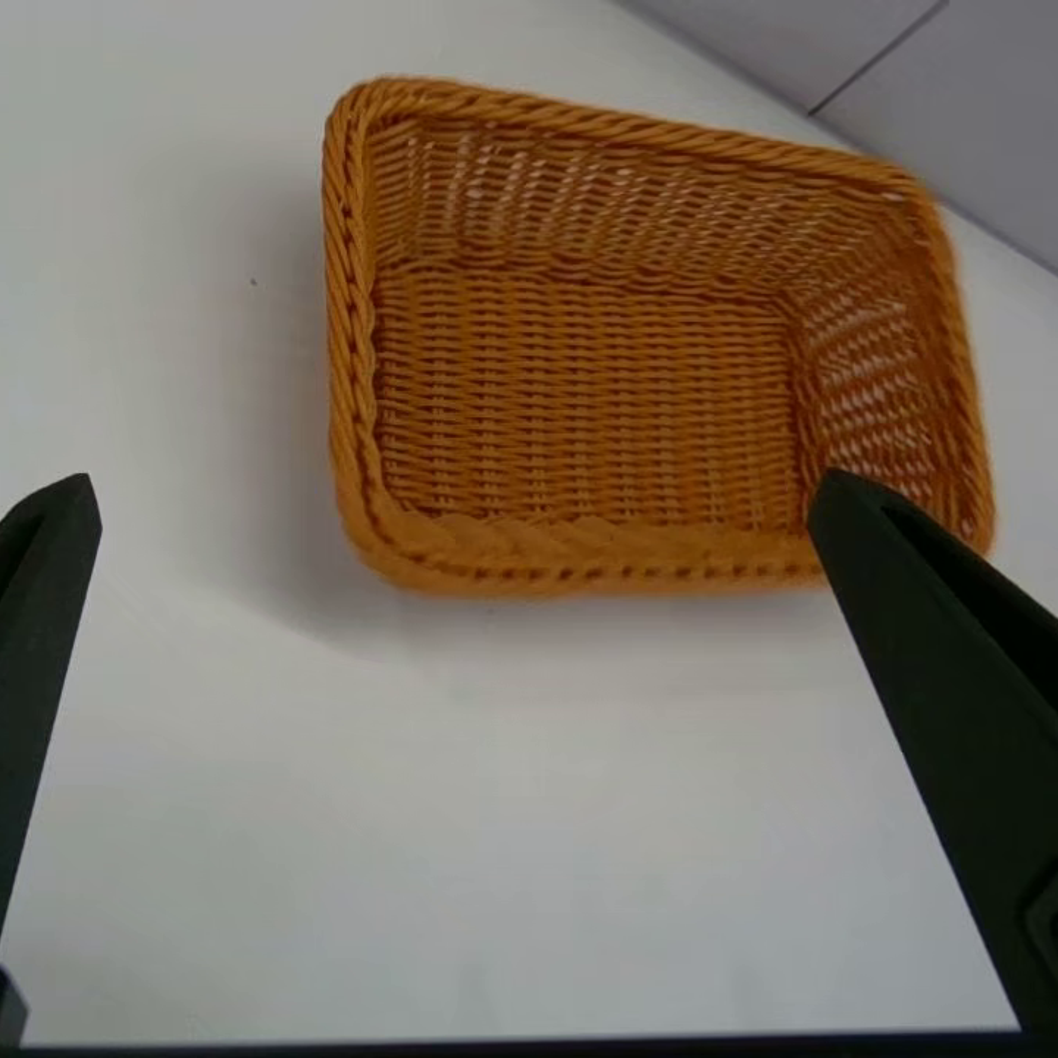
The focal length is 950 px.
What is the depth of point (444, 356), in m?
0.436
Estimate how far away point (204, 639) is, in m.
0.383
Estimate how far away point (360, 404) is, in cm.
32.8
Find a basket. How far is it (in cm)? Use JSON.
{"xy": [650, 332], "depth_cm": 47.2}
